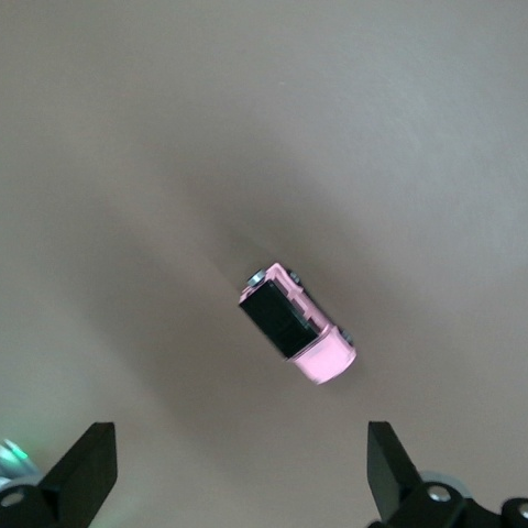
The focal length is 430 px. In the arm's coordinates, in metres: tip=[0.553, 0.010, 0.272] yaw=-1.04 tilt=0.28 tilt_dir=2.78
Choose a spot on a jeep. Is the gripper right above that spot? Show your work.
Jeep: at (296, 323)
Spot straight below the gripper: (319, 260)
Offset right in the picture: about -0.012 m
Offset up in the picture: about -0.040 m
Picture right, in the arm's axes = (cos(yaw), sin(yaw)) = (cos(-1.04), sin(-1.04)) = (0.506, -0.862)
Picture up, in the arm's axes = (-sin(yaw), cos(yaw)) = (0.862, 0.506)
Move = offset right * picture right + offset up * picture up = -0.012 * (0.506, -0.862) + (-0.040) * (0.862, 0.506) = (-0.041, -0.010) m
Goal = tip + move = (0.553, 0.010) + (-0.041, -0.010) = (0.512, 0.000) m
Length of the move = sqrt((-0.041)^2 + (-0.010)^2) = 0.042 m
Lined up (within 0.02 m)? 0.042 >= 0.02, so no
